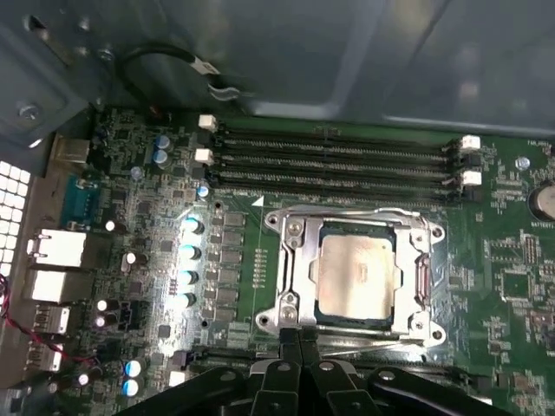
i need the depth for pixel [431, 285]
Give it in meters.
Roughly 0.191 meters
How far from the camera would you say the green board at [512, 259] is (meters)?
Roughly 0.194 meters
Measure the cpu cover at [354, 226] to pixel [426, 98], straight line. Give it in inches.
Roughly 3.1 inches
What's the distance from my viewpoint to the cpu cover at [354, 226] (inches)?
Roughly 7.7 inches
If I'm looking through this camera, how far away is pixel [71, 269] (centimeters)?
Roughly 16.8 centimeters
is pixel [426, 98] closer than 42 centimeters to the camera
Yes
